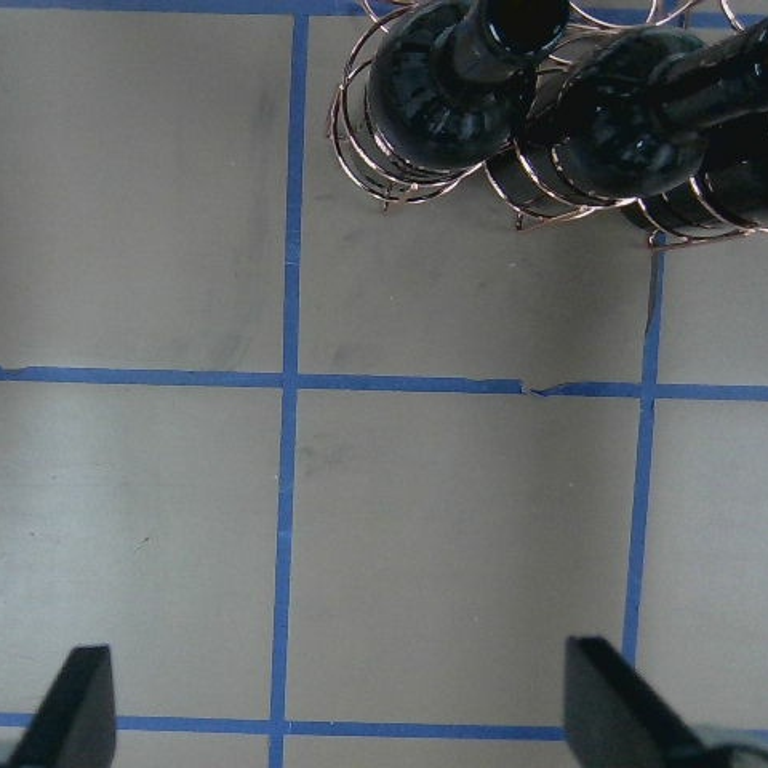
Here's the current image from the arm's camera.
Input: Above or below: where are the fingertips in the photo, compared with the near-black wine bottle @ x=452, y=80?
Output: below
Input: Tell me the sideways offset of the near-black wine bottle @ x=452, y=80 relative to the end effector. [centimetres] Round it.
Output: right by 5 cm
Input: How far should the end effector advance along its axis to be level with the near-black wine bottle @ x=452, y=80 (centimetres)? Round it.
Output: 14 cm
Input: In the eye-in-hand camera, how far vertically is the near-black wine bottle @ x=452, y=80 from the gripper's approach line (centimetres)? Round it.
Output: up by 16 cm
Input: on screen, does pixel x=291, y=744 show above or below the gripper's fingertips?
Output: below
